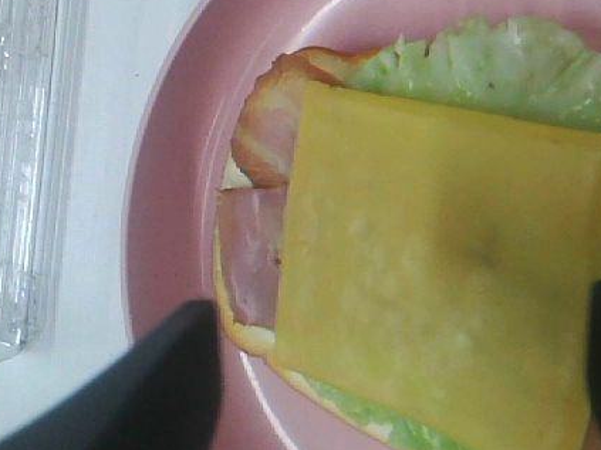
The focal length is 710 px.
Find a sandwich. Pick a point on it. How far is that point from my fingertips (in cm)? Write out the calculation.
Where the fingertips would meet: at (392, 342), depth ≈ 12.0 cm
Sandwich: at (429, 198), depth ≈ 16.4 cm
Forward = object depth - fingertip depth = 16.4 - 12.0 = 4.4 cm
Right of the fingertips ≈ 0.9 cm
Down from the fingertips ≈ -2.2 cm
Distance = √(forward² + right² + down²) = √(4.4² + 0.9² + (-2.2)²) = 5.0 cm
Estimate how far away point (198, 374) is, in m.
0.11
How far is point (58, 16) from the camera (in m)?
0.29
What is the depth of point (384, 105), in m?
0.17
